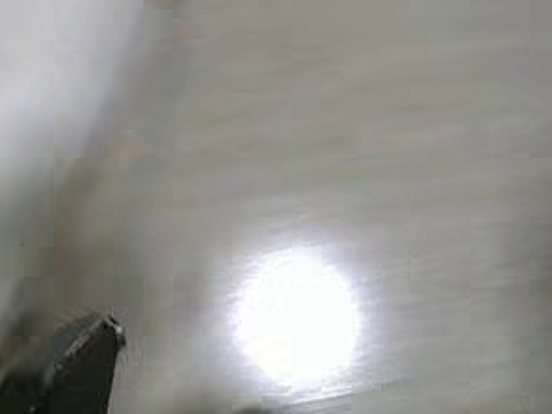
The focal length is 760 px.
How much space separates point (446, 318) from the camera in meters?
0.696

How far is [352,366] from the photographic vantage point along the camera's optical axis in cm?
67.8

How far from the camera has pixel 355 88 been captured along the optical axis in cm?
75.0

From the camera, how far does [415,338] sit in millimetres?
688

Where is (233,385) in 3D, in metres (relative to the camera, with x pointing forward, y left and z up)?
(0.665, 0.038, -0.158)

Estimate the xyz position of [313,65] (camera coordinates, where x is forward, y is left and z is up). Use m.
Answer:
(0.752, -0.037, 0.139)

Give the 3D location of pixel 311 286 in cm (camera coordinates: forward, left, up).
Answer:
(68.7, -3.2, -7.3)

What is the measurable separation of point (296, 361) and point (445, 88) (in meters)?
0.311

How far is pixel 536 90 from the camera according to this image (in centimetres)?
77.0

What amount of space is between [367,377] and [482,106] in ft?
0.973

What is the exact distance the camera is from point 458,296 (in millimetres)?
703

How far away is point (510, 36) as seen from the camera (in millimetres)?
776

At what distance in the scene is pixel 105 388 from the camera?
0.107 m

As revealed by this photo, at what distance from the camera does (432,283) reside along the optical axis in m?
0.702
